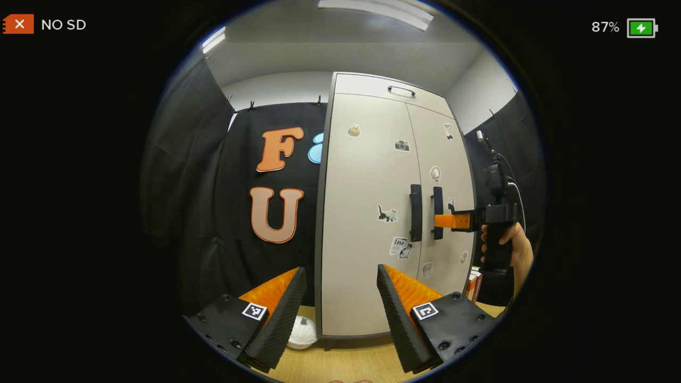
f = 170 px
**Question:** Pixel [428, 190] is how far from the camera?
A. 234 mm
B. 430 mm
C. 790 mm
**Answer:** B

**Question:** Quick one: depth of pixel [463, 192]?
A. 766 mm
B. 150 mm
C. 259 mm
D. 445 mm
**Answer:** D

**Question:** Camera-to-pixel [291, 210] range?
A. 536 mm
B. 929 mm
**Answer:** B

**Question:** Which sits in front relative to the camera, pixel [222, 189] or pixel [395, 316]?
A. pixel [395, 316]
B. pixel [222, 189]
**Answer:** A

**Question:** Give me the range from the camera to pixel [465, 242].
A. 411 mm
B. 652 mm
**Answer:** A

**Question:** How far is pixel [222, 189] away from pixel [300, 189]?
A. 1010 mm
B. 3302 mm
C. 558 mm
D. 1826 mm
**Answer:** C

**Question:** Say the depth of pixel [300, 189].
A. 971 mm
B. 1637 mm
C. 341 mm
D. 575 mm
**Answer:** A

